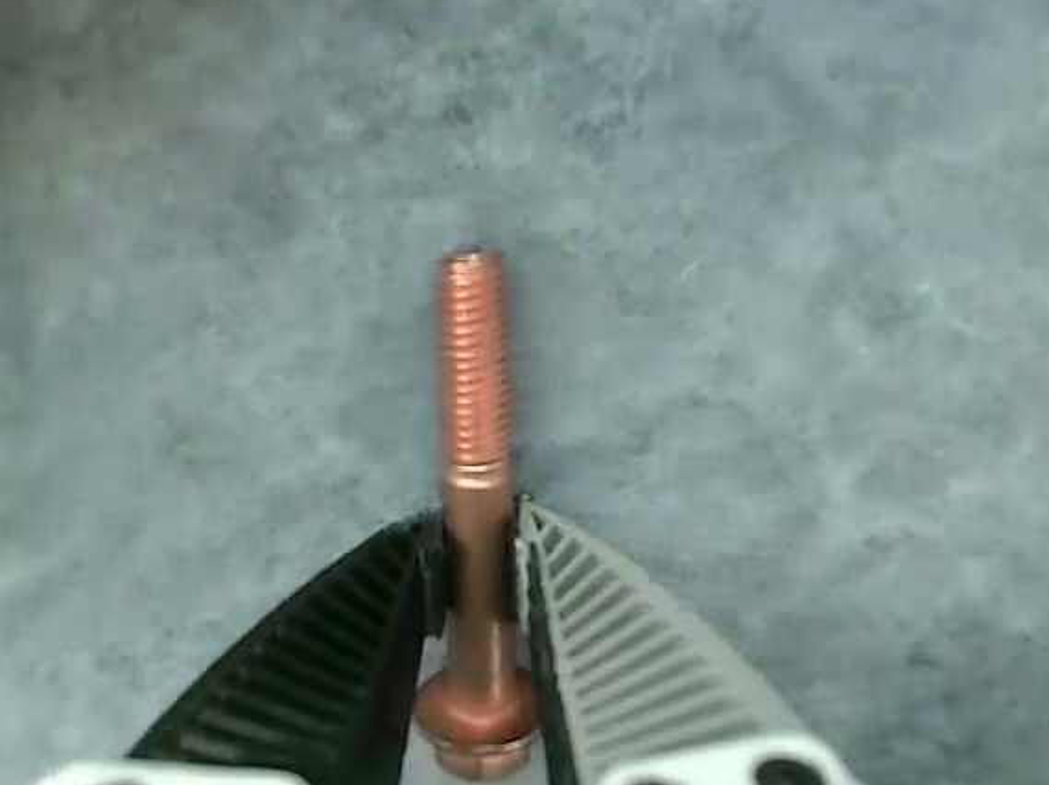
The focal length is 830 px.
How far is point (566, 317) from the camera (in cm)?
11.3
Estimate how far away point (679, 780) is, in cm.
7.4
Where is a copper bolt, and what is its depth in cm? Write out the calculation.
Position in the image: (474, 710)
Opposite edges: (476, 251), (476, 778)
Size in the image = 778 - 251 = 527 px
True size ≈ 7.6 cm
Distance = focal length · true size / size in the image = 830 · 7.6 / 527 = 12.0 cm
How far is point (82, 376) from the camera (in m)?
0.119
